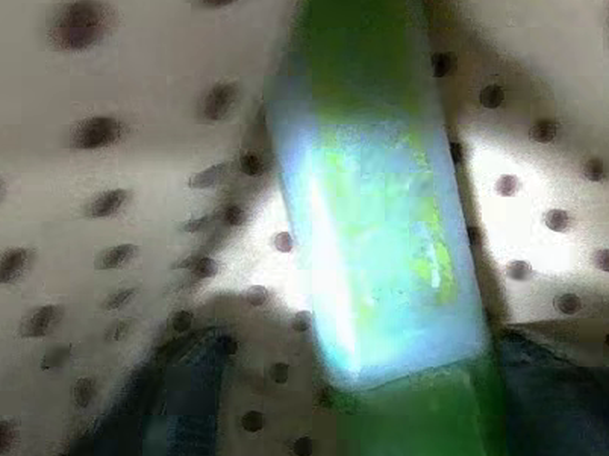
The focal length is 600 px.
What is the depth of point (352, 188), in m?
0.085
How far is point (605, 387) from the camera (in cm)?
7.6
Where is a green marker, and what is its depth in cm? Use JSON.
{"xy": [381, 264], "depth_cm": 8.9}
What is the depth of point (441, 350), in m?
0.091
